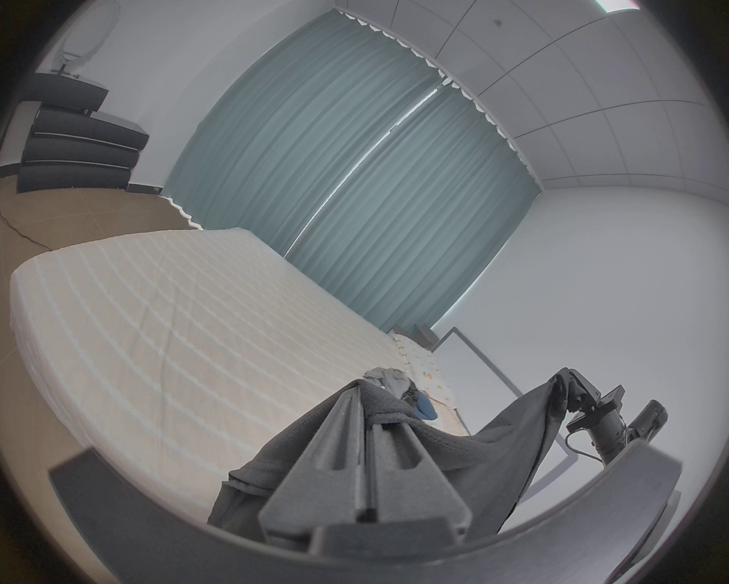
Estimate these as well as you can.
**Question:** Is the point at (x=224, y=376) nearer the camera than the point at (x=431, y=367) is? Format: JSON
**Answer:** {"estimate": true}

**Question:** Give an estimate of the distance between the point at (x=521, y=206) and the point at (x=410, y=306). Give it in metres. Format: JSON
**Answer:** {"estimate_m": 1.79}

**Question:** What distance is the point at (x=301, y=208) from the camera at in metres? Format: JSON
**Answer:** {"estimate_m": 1.65}

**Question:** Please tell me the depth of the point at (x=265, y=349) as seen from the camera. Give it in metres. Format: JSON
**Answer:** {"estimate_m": 0.60}

